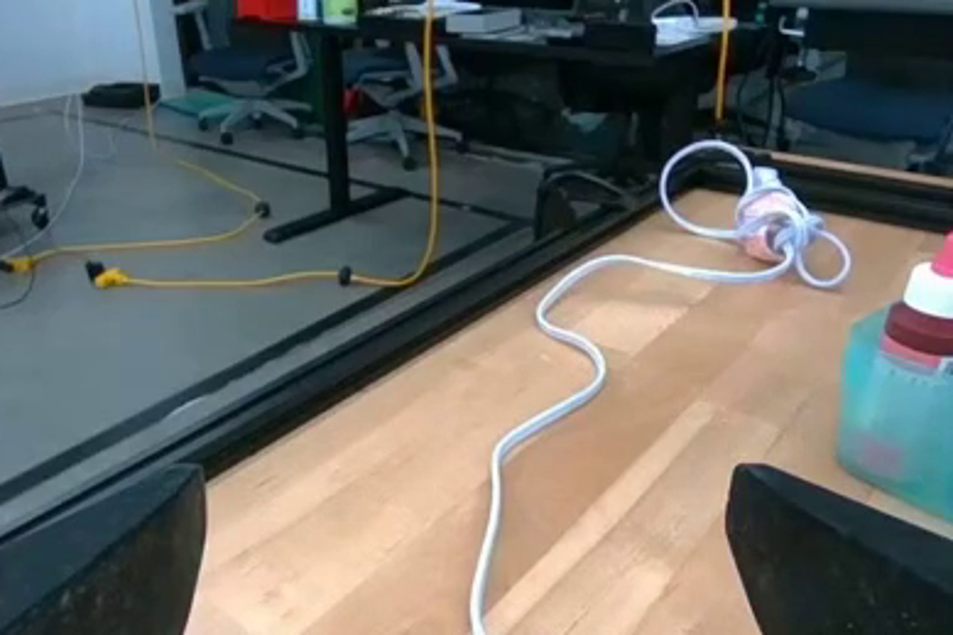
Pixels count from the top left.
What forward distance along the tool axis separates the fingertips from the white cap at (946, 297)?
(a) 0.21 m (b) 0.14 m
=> (a) 0.21 m
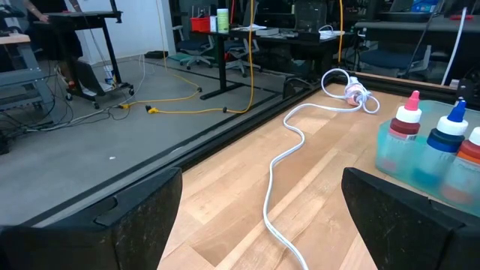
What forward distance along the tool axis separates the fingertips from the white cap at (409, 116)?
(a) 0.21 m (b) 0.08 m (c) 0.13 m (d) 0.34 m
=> (a) 0.21 m
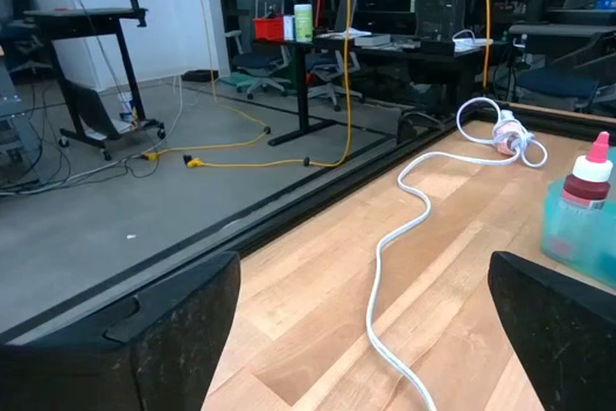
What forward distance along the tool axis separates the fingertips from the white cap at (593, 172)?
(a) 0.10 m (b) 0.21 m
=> (b) 0.21 m
